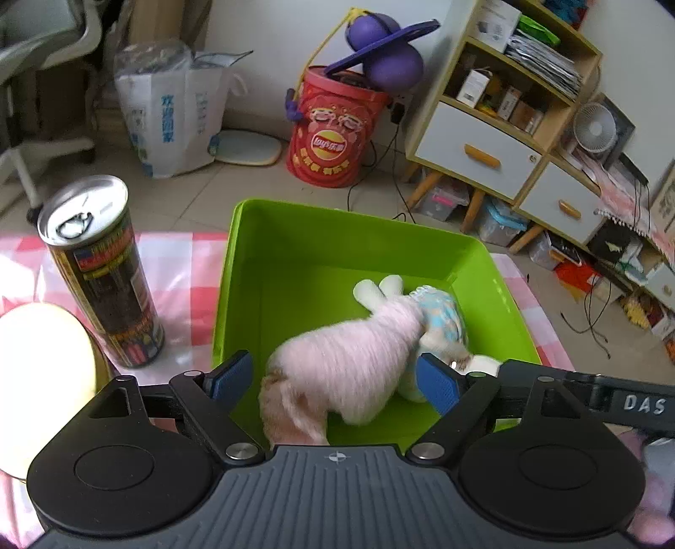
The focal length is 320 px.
> Nearer to camera: the green bin at <337, 249>, or the point at <109, 127>?
The green bin at <337, 249>
> I'd like the distance from the camera to the point at <100, 221>. Answer in cm.
11.3cm
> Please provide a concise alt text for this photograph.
A black gripper with blue pads reaches over soft toys in a container on a checkered cloth, with household furniture in the background.
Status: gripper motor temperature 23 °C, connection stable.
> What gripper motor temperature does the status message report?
The status message reports a gripper motor temperature of 23 °C.
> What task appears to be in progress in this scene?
The gripper appears to be picking up soft toys from a container or placing them into it.
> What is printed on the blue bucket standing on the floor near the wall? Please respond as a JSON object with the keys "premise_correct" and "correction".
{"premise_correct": false, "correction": "The bucket standing on the floor near the wall is red, not blue; it bears printed cartoon-like figures and a yellow logo."}
